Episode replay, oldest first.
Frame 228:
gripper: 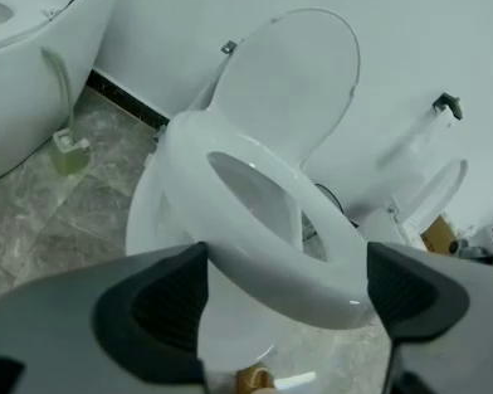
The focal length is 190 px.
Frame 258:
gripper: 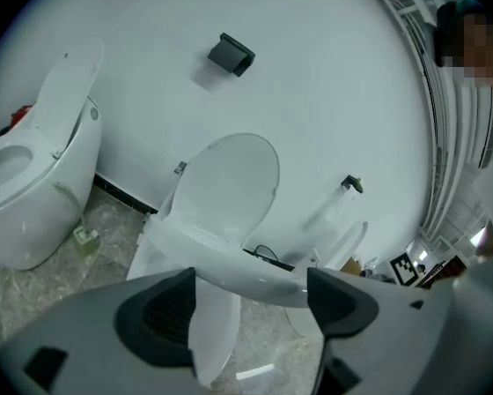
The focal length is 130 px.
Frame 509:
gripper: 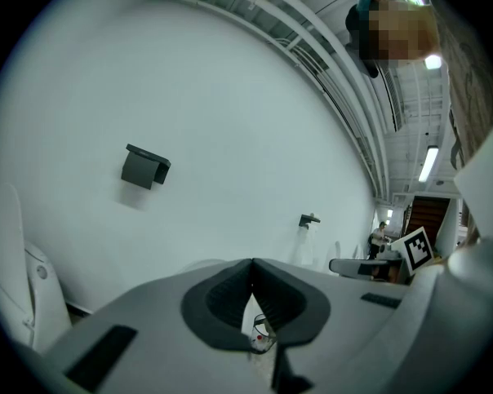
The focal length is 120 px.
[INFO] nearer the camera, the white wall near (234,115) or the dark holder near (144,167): dark holder
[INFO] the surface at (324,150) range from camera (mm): 1086
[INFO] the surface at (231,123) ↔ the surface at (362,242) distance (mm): 3786
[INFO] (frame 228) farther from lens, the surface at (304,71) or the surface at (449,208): surface at (449,208)
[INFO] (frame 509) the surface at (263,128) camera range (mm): 719
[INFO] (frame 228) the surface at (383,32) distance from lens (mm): 440
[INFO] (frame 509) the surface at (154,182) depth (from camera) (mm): 473
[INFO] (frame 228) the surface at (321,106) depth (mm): 454
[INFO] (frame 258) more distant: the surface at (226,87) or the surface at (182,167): surface at (226,87)
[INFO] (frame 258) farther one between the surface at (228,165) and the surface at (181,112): surface at (181,112)
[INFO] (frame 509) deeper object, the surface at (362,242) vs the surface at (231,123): surface at (362,242)
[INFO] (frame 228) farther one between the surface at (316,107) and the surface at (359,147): surface at (359,147)
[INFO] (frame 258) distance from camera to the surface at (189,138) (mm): 636
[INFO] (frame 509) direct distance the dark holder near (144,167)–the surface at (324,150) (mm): 1410
